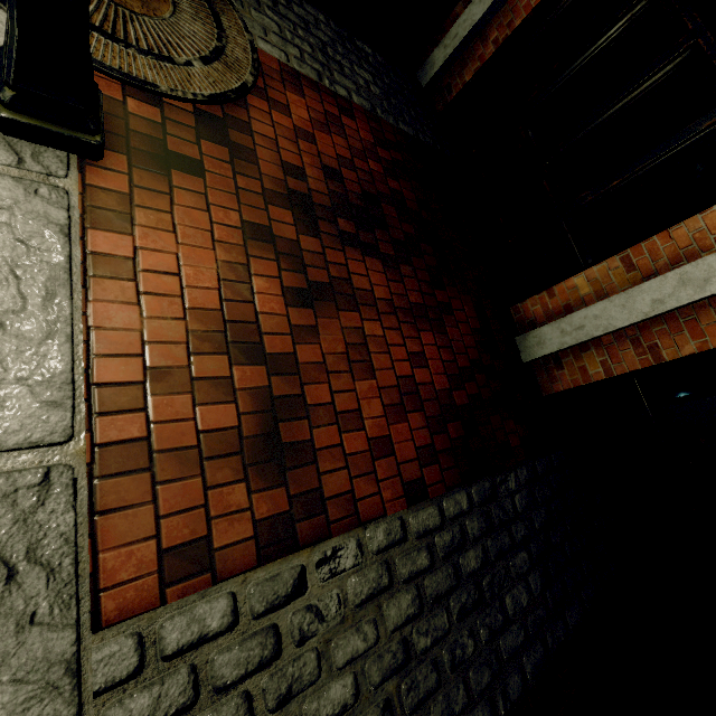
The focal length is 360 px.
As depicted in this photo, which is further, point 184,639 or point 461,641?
point 461,641

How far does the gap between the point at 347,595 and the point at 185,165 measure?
101 inches

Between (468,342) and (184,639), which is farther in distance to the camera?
(468,342)

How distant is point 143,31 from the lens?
89.4 inches

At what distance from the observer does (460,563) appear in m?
2.31

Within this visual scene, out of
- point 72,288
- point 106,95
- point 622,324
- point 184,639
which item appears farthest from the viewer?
point 622,324

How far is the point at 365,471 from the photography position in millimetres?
2145

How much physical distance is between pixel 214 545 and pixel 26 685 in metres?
0.63

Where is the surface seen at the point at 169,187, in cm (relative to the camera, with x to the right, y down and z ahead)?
(-107, -97, 204)

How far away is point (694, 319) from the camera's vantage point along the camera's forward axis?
9.66 feet

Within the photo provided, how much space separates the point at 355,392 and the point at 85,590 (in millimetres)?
1535

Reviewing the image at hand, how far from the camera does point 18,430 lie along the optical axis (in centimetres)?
129

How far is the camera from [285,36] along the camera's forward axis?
10.7 feet

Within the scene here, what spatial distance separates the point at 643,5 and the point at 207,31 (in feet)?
12.9

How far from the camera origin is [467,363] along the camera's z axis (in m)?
3.21

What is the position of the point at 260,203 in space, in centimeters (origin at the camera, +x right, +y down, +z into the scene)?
(-66, -104, 240)

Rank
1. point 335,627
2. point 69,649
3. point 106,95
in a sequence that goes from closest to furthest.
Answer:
point 69,649 → point 335,627 → point 106,95

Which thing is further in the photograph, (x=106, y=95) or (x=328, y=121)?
(x=328, y=121)

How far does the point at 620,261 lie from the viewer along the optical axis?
333cm

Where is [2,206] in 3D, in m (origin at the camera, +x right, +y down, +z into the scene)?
(-1.49, -0.63, 1.50)

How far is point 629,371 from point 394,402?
2413mm

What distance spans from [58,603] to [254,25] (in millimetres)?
4090

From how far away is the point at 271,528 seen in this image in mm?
1714
